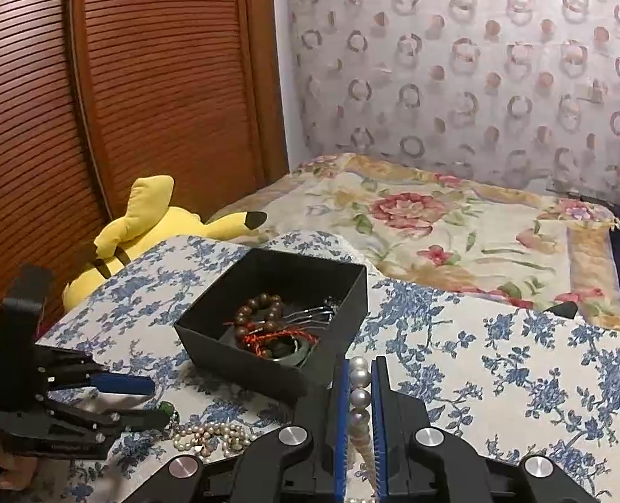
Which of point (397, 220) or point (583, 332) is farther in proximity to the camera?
point (397, 220)

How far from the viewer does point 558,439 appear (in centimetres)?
18.3

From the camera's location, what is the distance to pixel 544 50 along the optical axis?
1344 millimetres

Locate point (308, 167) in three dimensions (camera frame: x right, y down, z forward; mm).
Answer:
(-11, -356, 1474)

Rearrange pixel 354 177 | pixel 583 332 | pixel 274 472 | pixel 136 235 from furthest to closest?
pixel 354 177, pixel 136 235, pixel 583 332, pixel 274 472

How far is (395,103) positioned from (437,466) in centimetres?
216.8

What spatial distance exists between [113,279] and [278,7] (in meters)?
2.199

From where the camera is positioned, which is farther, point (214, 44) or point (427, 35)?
point (427, 35)

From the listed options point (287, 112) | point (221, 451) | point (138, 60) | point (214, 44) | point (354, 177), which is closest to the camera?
point (221, 451)

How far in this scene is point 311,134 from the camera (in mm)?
2356

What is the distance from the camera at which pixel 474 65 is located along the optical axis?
1.608m

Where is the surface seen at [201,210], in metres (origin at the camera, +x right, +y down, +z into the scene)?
(-0.398, -0.151, 1.238)

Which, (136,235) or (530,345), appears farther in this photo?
(136,235)

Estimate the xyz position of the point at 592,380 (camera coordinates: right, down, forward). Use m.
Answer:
(0.242, 0.109, 0.215)

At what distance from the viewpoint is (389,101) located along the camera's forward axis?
6.470 ft

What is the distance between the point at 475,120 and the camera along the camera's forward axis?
69.25 inches

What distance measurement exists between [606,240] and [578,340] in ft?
3.031

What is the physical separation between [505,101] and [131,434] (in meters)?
2.089

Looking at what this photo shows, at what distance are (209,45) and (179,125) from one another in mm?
324

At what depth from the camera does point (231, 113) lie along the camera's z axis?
1.265 metres

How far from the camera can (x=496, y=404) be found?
0.739ft

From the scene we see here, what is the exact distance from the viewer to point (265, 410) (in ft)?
0.857

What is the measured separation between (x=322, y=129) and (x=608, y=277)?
196.4 centimetres
